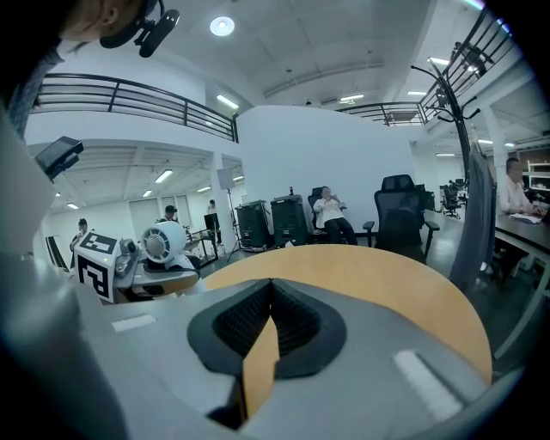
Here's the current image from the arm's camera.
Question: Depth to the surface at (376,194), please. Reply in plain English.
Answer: The depth is 1.14 metres.

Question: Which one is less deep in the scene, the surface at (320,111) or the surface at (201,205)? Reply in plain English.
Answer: The surface at (320,111) is in front.

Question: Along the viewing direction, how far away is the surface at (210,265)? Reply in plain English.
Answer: Maybe 2.14 metres.

